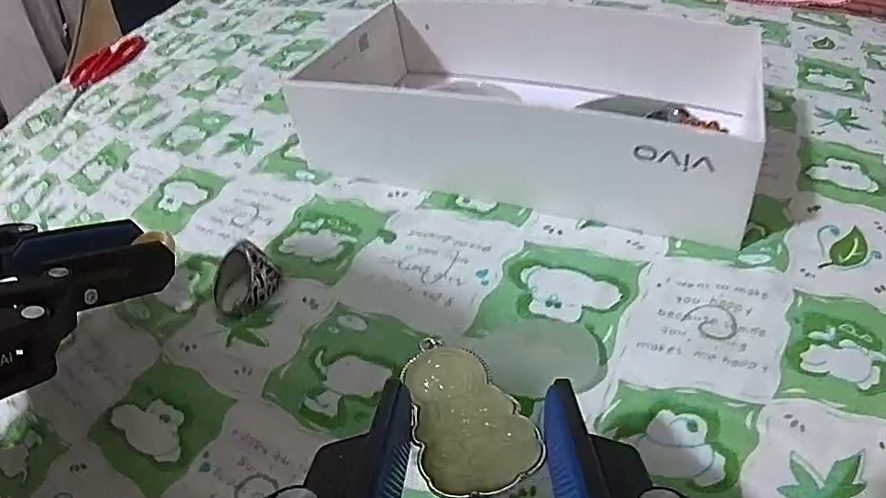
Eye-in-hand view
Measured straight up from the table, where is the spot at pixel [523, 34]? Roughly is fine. 1 inch.
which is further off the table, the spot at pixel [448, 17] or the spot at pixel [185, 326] The spot at pixel [448, 17].
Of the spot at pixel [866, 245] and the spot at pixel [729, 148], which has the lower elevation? The spot at pixel [866, 245].
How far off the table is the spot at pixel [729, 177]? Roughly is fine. 1 inch.
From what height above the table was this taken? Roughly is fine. 5 inches.
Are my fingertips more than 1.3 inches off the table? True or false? False.
